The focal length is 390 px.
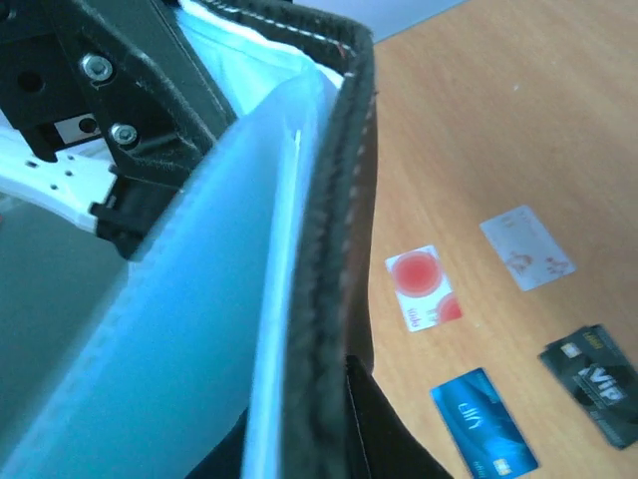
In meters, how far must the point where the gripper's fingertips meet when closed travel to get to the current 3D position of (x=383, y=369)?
0.308

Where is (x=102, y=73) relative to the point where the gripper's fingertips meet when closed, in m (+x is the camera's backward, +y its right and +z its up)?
(-0.010, -0.059, 0.078)

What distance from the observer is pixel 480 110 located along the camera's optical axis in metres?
0.496

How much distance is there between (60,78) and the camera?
4.61 inches

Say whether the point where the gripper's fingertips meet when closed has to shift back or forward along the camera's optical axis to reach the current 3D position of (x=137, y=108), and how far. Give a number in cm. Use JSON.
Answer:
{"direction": "forward", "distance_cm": 2.0}

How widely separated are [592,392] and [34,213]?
80.6cm

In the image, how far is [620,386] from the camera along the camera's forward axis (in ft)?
1.050

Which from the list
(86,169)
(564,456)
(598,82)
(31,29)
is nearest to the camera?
(31,29)

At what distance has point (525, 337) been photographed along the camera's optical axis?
0.358 metres

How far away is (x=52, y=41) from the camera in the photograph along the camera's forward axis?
0.352 ft

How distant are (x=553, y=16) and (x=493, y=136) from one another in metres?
0.224

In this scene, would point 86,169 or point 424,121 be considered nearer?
point 86,169

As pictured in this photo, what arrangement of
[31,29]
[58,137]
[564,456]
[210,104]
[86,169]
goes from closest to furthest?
[210,104] → [31,29] → [58,137] → [564,456] → [86,169]

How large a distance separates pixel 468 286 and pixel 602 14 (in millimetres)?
426

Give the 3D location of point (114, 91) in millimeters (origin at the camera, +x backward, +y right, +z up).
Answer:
(-109, -57, 41)

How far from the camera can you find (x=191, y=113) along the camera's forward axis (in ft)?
0.275

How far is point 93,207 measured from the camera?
0.369 metres

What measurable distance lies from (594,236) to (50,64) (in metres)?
0.446

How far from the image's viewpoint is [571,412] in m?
0.321

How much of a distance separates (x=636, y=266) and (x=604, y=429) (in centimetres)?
15.0

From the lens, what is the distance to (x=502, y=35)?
21.52 inches

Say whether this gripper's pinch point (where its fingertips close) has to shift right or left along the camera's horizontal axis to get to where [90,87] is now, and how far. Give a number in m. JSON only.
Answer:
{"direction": "left", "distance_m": 0.063}

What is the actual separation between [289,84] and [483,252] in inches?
14.67

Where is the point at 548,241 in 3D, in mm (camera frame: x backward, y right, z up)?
(-393, 235, -5)

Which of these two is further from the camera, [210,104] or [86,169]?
[86,169]

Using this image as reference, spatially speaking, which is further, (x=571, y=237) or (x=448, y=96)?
(x=448, y=96)

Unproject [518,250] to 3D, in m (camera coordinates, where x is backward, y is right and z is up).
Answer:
(-0.398, 0.207, -0.015)
